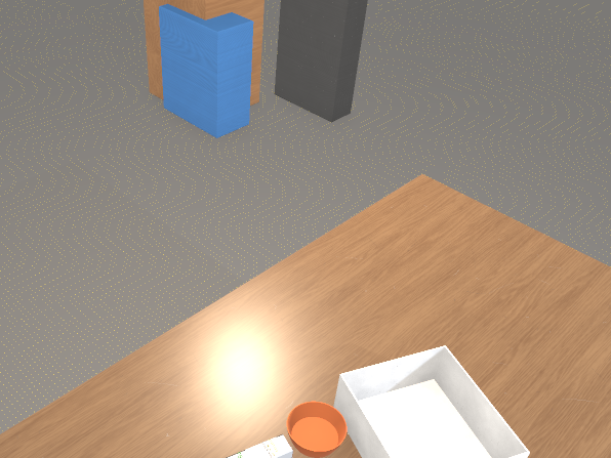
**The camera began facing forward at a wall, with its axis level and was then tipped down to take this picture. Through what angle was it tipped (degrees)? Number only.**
37

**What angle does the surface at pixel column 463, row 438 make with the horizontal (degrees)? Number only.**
0

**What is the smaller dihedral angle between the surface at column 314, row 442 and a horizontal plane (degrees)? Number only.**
0

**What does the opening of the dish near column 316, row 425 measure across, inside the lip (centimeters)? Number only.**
6.6

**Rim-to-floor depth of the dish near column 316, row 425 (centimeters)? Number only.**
2.0

